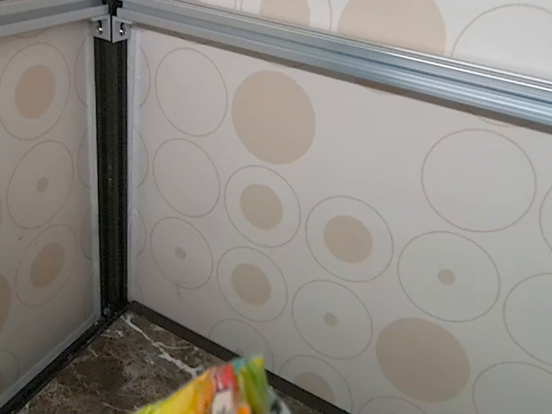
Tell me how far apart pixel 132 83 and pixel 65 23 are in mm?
114

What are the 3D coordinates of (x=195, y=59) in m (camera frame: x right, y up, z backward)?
(-0.096, 0.166, -0.620)

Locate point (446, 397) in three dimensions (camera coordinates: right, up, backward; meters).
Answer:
(0.195, -0.203, -0.668)

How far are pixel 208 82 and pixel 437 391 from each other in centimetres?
43.3

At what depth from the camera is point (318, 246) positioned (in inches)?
25.87

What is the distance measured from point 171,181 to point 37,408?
0.30 metres

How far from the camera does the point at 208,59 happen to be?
2.008 feet

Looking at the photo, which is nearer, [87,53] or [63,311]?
[87,53]

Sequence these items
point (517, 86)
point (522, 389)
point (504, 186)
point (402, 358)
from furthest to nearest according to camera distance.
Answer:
1. point (402, 358)
2. point (522, 389)
3. point (504, 186)
4. point (517, 86)

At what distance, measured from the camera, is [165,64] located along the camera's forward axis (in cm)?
64.0

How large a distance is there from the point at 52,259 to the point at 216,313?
232mm

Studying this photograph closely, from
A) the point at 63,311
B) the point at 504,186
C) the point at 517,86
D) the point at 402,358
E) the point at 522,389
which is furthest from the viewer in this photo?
the point at 63,311

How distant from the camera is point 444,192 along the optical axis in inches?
22.18

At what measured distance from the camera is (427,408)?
68.4cm

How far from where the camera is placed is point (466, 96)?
48.0 centimetres

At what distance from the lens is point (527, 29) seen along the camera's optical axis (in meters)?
0.47

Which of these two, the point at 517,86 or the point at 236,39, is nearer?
the point at 517,86

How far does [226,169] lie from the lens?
66.9cm

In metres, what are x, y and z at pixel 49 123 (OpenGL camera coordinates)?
(-0.268, 0.094, -0.614)

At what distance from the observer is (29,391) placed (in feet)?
2.37

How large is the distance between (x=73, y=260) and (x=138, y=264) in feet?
0.32

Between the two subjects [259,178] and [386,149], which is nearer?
[386,149]

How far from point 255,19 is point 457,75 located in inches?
8.09
